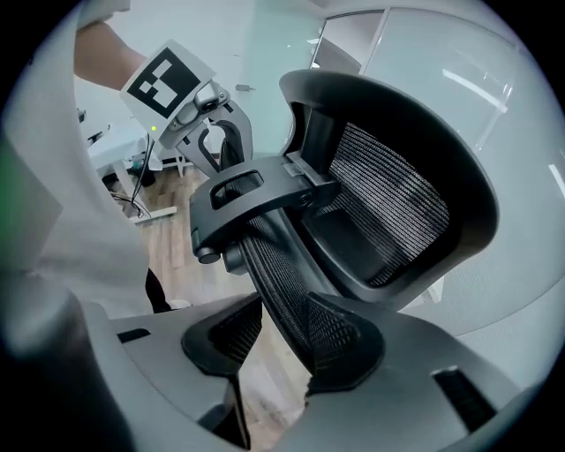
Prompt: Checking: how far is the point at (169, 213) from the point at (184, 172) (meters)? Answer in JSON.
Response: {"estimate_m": 0.67}

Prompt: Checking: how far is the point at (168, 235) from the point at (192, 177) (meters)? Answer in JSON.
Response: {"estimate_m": 0.78}

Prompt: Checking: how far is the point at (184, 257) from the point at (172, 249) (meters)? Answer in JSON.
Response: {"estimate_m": 0.12}

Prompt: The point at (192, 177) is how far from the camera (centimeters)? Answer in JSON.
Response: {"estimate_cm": 127}

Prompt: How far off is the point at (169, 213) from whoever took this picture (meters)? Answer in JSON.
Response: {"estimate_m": 0.91}

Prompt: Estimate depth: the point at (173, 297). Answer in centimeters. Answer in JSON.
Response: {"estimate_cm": 61}

